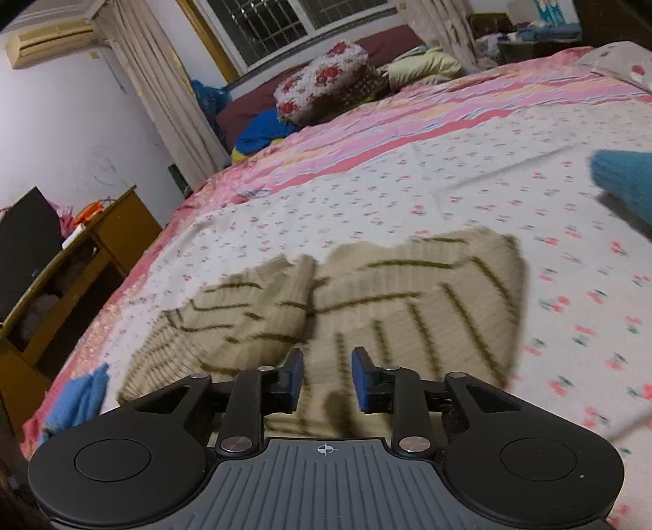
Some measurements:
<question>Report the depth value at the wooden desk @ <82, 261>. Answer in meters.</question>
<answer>about 1.004 meters</answer>
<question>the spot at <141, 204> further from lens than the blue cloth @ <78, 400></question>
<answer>yes</answer>
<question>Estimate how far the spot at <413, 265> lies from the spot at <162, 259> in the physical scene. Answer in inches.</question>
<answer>about 22.4 inches</answer>
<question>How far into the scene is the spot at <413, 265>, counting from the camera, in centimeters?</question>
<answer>about 22.7 centimeters</answer>
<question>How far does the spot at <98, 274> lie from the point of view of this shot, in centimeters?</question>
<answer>about 104.4 centimeters</answer>
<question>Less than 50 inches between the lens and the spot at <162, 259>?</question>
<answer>yes</answer>
